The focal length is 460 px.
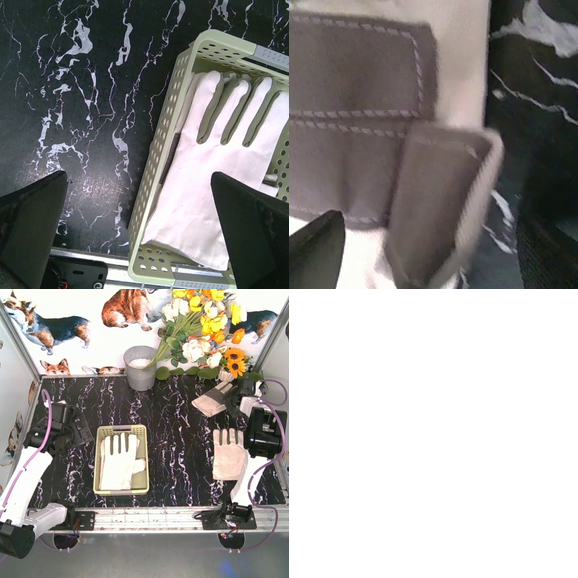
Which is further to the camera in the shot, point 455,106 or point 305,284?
point 455,106

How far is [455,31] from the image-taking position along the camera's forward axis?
135 mm

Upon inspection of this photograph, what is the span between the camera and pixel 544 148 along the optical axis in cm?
14.0

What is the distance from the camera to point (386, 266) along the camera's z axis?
0.524ft

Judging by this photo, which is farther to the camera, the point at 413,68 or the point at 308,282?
the point at 413,68

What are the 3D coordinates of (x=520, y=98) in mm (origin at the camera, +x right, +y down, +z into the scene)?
(26, -14, 140)

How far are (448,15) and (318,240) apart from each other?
0.07 metres

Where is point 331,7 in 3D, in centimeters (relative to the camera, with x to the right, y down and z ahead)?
(-3.2, -4.3, 14.8)

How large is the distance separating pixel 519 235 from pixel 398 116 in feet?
0.18

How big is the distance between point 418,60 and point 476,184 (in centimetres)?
4.2

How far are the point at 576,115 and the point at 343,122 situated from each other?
74 millimetres

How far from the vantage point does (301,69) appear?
0.16 metres

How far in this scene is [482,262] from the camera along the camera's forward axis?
16.3 cm

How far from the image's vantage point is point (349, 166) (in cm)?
15.5

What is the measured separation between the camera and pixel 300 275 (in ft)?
0.34

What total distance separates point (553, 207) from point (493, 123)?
3.3cm

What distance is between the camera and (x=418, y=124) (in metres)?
0.14

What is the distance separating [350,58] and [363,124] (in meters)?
0.02

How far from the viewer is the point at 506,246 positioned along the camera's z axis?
0.16 m

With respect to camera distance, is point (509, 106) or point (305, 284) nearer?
point (305, 284)

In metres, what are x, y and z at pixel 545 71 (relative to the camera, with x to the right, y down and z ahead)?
(0.033, -0.021, 0.134)
